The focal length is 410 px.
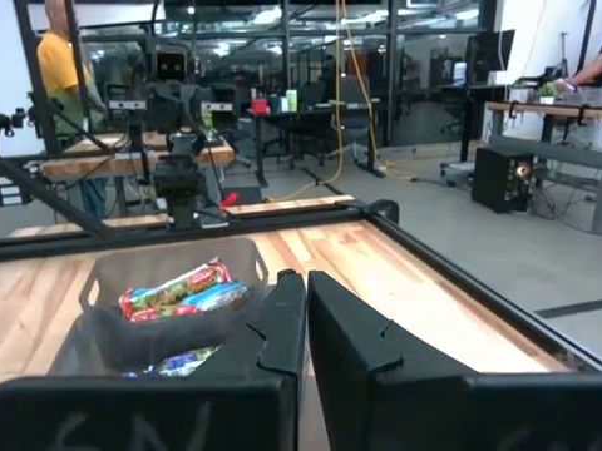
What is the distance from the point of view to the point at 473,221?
3.343m

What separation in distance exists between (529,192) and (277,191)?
2.272 metres

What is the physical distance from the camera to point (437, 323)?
19.35 inches

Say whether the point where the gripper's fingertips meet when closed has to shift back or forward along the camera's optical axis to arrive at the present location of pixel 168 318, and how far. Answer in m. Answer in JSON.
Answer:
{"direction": "forward", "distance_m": 0.294}

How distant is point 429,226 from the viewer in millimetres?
3233

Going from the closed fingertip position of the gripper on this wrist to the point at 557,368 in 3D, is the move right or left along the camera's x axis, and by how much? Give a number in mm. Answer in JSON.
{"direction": "right", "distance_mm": 246}

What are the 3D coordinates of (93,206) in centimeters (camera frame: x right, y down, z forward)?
(-90.4, -8.5, 172.1)

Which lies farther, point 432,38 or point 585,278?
point 432,38

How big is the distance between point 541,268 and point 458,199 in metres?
1.451

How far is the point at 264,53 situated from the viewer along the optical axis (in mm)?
4486

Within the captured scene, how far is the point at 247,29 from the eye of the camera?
4.384m

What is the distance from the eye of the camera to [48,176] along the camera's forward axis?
1573mm

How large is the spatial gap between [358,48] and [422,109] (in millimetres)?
1187

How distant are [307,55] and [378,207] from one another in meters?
4.180

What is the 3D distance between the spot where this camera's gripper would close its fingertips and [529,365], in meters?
0.402

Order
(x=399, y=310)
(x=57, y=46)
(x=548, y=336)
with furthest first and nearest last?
1. (x=57, y=46)
2. (x=399, y=310)
3. (x=548, y=336)

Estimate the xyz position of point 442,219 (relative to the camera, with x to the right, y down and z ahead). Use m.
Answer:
(1.133, -0.047, 3.386)

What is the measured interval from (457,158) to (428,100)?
0.805 m

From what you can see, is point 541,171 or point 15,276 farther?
point 541,171

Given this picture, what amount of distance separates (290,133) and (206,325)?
486.2 centimetres

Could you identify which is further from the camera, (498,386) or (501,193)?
(501,193)

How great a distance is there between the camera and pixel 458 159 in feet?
16.715

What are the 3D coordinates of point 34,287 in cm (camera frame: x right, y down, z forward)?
(-40.1, 9.3, 58.7)

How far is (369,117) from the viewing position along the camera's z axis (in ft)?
16.094

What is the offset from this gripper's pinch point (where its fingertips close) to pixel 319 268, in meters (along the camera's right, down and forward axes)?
(0.024, 0.049, 0.526)

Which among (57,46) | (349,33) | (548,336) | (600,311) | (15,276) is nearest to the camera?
(548,336)

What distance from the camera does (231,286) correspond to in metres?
0.504
